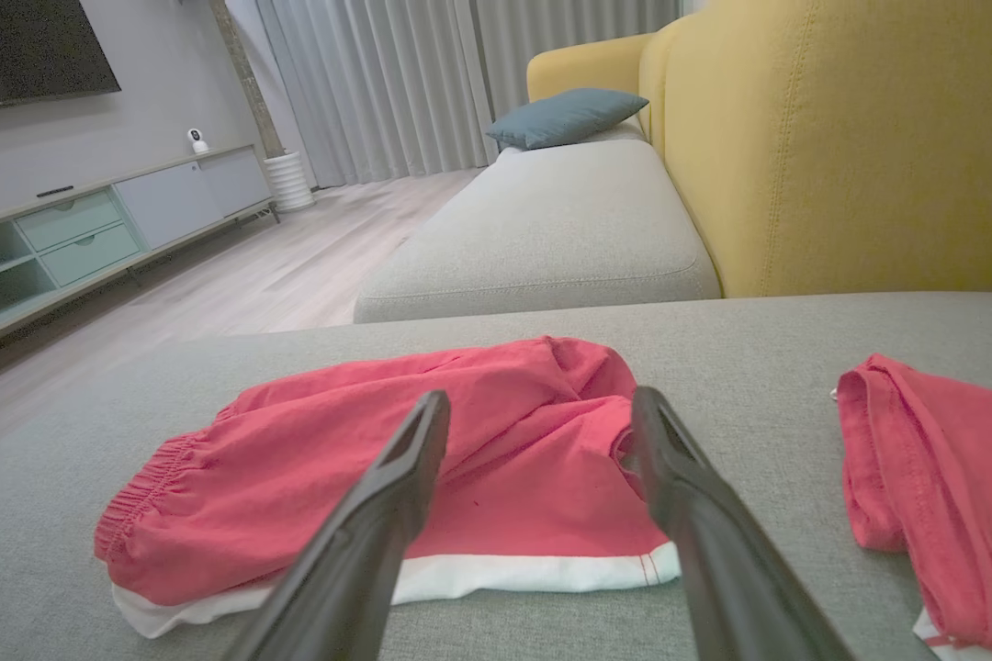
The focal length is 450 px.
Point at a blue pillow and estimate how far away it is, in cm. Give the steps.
Location: (564, 117)
Opposite edges: (499, 140), (634, 95)
Span in pixels = √((634 - 499)² + (140 - 95)²) = 142 px
Physical span ≈ 51.6 cm
Distance from the camera = focal length · physical span / span in pixels = 450 · 51.6 / 142 = 163.5 cm
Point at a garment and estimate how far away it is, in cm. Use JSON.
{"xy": [980, 466], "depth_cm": 18.9}
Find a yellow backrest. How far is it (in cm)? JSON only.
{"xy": [870, 125], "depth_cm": 41.9}
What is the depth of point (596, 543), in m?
0.216
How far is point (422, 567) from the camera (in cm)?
22.5
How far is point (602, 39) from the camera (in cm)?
307.4
